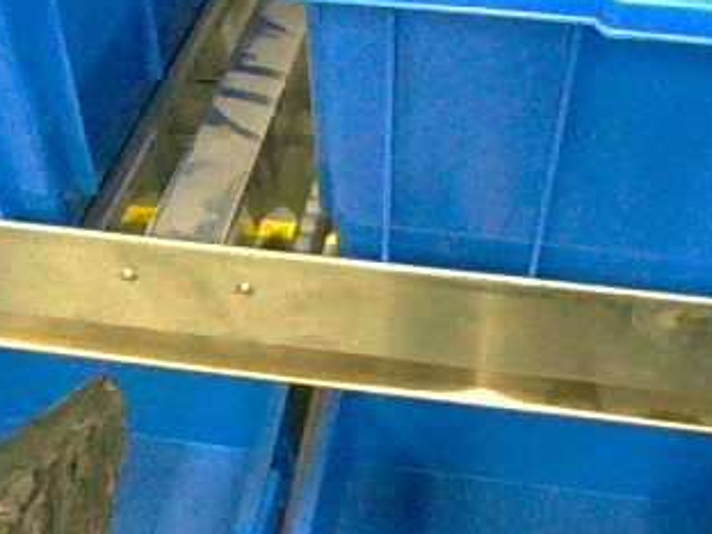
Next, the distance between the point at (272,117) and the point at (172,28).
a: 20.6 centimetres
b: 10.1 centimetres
b

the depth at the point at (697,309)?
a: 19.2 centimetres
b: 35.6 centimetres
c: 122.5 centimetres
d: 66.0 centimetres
b

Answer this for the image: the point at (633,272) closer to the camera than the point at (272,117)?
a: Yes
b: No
a

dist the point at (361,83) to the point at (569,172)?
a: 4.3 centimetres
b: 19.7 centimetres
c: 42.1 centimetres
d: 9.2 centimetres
d

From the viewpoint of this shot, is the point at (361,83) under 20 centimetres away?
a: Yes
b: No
b

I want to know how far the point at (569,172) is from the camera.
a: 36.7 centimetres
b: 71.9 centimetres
a

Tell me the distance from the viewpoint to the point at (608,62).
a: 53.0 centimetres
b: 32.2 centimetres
b

